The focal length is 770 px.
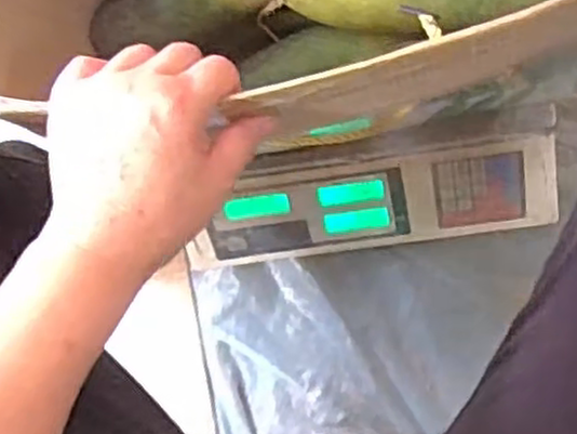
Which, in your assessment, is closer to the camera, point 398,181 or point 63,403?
point 63,403

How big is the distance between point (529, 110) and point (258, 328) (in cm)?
32.4

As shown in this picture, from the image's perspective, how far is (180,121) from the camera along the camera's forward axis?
0.358 m

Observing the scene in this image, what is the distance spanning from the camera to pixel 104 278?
1.159 ft

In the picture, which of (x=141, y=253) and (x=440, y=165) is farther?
(x=440, y=165)

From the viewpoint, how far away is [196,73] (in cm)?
37.3

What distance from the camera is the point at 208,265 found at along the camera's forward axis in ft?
2.422

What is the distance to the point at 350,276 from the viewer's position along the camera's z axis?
73.2 cm

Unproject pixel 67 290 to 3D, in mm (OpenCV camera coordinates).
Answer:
(-92, 30, 344)

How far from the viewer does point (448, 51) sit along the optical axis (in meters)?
0.375

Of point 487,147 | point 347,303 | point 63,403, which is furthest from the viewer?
point 347,303

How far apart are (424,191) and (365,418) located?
216mm

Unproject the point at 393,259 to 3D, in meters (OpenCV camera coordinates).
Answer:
(0.099, 0.039, 0.724)

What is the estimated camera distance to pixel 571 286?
1.186 feet

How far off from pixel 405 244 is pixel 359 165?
0.372 feet

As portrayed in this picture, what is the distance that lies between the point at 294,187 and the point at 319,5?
0.563ft

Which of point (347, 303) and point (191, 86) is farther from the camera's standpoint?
point (347, 303)

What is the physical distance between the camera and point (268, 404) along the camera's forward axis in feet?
2.442

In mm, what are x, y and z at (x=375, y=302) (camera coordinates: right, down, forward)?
(82, 79, 729)

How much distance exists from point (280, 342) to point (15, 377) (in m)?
0.428

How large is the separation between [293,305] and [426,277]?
0.127 metres

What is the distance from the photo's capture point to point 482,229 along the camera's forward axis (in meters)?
0.684

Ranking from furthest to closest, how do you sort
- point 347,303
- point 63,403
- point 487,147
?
point 347,303 → point 487,147 → point 63,403
